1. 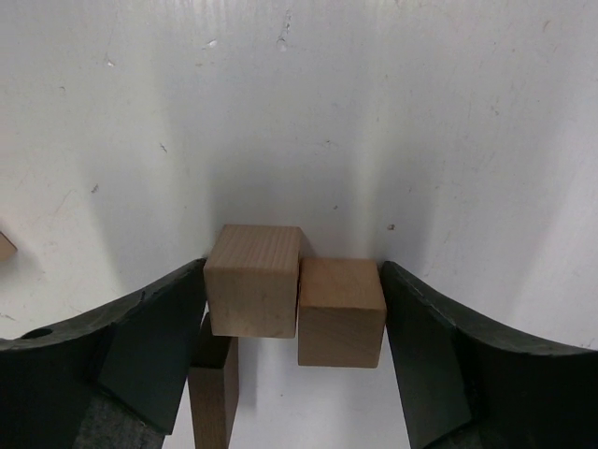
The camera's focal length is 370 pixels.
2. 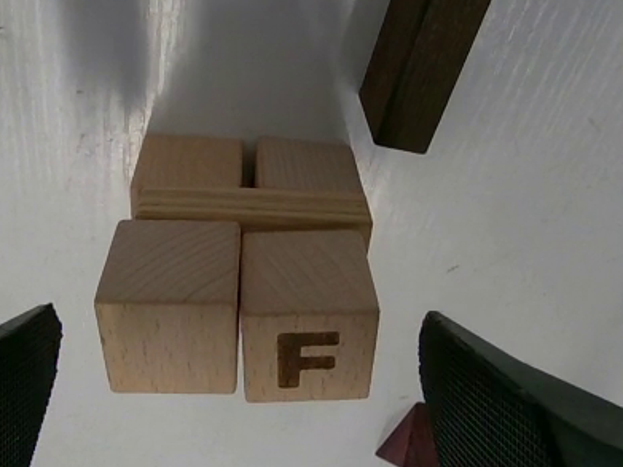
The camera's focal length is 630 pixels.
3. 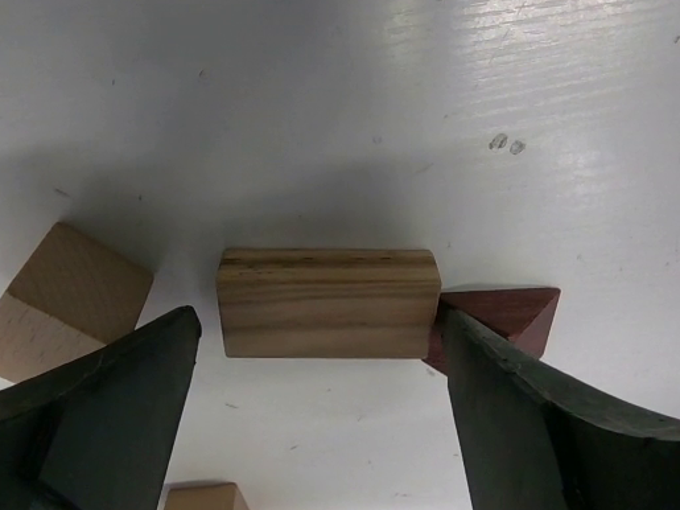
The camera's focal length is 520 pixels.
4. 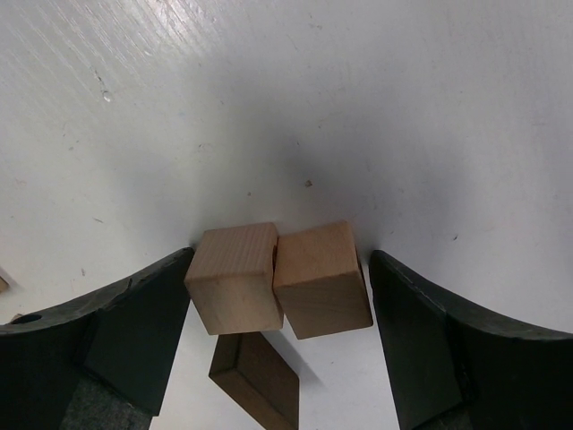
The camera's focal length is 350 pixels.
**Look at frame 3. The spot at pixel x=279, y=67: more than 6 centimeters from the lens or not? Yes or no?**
Yes

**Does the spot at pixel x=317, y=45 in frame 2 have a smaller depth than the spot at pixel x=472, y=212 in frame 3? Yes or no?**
No

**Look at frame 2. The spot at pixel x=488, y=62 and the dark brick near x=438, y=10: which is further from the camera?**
The spot at pixel x=488, y=62

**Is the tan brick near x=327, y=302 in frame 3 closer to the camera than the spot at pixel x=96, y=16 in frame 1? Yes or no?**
No

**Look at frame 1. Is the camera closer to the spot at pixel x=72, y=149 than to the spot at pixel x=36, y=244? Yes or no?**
Yes

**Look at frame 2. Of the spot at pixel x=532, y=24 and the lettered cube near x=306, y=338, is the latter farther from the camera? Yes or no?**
No

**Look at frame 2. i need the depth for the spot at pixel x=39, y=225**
20.2 centimeters

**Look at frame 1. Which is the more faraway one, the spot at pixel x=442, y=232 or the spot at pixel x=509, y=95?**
The spot at pixel x=442, y=232

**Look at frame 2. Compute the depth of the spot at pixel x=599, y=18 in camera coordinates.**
17.7 centimeters

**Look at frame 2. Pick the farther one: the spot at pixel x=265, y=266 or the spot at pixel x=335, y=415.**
The spot at pixel x=335, y=415

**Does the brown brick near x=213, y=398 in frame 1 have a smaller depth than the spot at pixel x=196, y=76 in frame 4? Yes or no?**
No

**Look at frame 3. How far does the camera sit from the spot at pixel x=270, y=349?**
14.9 centimeters

